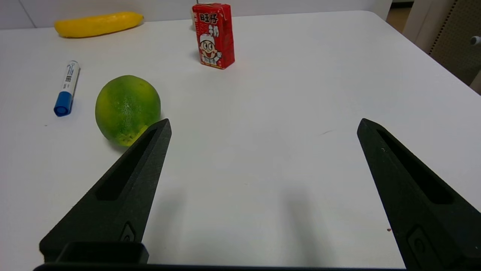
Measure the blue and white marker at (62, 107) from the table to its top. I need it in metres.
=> Its top is 0.016 m up.
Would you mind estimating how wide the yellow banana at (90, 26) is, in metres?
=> Approximately 0.038 m.
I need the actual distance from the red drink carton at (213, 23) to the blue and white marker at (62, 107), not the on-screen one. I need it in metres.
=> Just about 0.230 m.
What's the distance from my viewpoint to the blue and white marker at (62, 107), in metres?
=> 0.314 m.
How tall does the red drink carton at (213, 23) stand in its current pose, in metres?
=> It's 0.086 m tall.
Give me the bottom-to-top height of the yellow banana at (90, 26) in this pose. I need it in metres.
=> I'd say 0.032 m.
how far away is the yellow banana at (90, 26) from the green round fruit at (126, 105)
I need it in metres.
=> Approximately 0.397 m.
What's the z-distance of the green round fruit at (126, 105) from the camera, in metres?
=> The camera is 0.232 m from the green round fruit at (126, 105).
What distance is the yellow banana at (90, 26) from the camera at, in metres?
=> I'd say 0.505 m.
